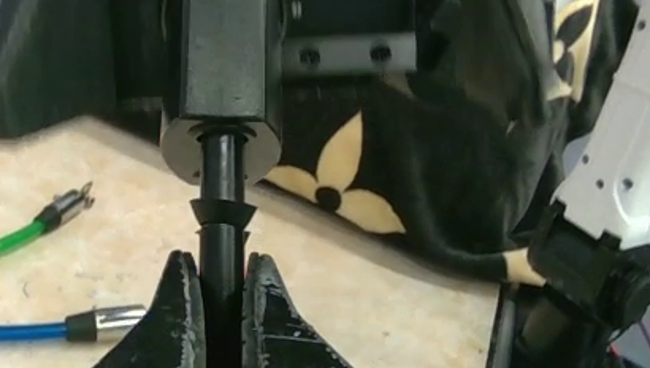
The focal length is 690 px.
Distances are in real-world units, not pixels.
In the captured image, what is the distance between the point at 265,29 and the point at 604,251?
1.499 feet

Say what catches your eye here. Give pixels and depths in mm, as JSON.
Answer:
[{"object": "thin black key", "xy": [224, 233], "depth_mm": 126}]

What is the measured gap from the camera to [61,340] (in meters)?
0.496

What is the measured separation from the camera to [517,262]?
707 millimetres

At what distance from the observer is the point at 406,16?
0.198 m

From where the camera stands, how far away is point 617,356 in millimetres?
654

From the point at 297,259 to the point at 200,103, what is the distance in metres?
0.556

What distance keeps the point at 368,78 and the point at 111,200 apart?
21.17 inches

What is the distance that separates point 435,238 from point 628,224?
8.20 inches

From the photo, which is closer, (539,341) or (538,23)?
(538,23)

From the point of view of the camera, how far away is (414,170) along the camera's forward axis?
676 millimetres

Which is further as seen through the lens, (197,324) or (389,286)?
(389,286)

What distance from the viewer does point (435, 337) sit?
24.44 inches

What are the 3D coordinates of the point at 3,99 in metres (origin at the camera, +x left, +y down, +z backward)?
(0.058, -0.015, -0.116)

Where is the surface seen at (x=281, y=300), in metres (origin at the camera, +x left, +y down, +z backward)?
(0.007, 0.019, -0.112)

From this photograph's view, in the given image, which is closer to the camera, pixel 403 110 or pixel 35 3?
pixel 35 3

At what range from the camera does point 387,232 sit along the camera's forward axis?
0.711 m

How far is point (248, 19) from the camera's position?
128 millimetres
